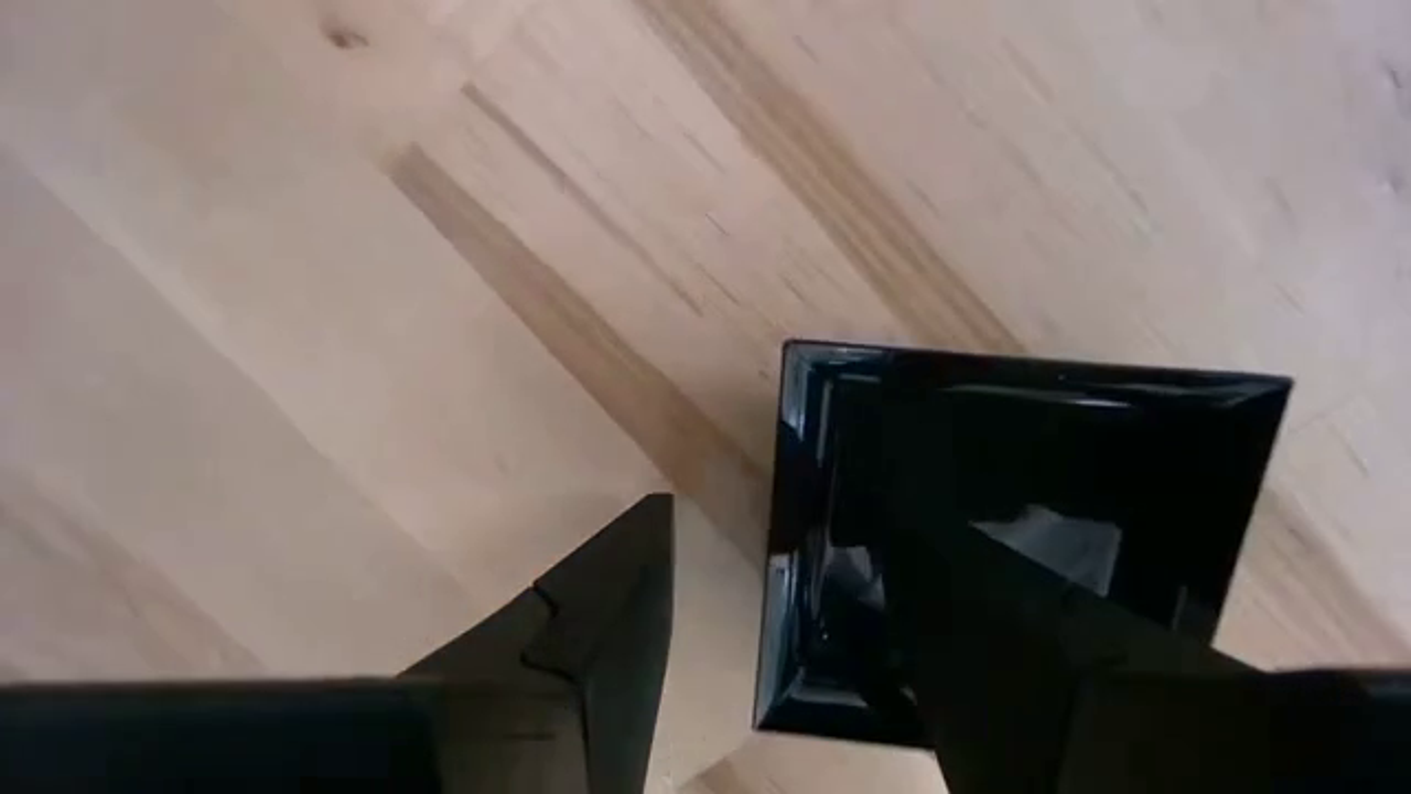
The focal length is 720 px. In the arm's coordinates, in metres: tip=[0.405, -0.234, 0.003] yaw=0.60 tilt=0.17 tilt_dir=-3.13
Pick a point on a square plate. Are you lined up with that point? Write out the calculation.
Square plate: at (1103, 484)
Going straight down, the gripper lands at: (788, 517)
Gap right in the picture ≈ 0.045 m
Gap up in the picture ≈ 0.007 m
Picture right, in the arm's axes = (cos(yaw), sin(yaw)) = (cos(0.60), sin(0.60)) = (0.825, 0.565)
Picture up, in the arm's axes = (-sin(yaw), cos(yaw)) = (-0.565, 0.825)
Move = gap right * picture right + gap up * picture up = 0.045 * (0.825, 0.565) + 0.007 * (-0.565, 0.825) = (0.033, 0.031) m
New position = tip + move = (0.405, -0.234) + (0.033, 0.031) = (0.438, -0.203) m
Length of the move = sqrt(0.033^2 + 0.031^2) = 0.045 m
Lined up (within 0.02 m)? 0.045 >= 0.02, so no
